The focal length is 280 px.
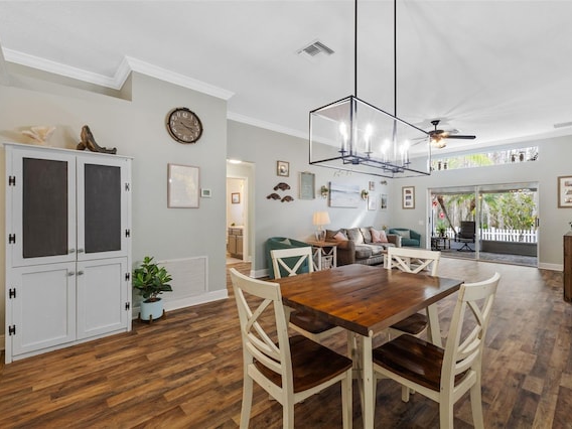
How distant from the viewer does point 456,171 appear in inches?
293

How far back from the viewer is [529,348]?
2569mm

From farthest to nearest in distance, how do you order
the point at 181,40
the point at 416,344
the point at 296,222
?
the point at 296,222 → the point at 181,40 → the point at 416,344

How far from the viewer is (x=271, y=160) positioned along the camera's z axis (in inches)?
214

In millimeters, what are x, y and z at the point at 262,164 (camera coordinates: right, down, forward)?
(-453, -958, 5292)

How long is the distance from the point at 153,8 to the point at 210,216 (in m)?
2.35

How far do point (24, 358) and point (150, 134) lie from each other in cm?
250

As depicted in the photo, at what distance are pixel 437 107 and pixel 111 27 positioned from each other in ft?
14.7

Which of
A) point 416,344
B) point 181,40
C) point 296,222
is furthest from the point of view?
point 296,222

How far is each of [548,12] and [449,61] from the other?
2.88ft

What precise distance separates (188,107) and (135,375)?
304 cm

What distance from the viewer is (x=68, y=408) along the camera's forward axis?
1833mm

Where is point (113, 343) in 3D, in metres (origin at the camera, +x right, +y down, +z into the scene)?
(-1.68, 1.26, 2.69)

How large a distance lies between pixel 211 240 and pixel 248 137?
216 centimetres

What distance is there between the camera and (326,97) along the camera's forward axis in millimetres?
4128

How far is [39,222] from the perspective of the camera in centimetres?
251

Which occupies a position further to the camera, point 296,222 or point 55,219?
point 296,222

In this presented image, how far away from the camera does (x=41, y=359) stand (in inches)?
95.9

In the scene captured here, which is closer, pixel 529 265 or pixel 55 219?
pixel 55 219

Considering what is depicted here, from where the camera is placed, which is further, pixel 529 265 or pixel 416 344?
pixel 529 265

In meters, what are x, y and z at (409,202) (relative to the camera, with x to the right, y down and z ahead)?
(3.78, -0.36, 8.41)

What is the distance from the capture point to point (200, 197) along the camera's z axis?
3.78 metres

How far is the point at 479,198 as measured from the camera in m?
7.29
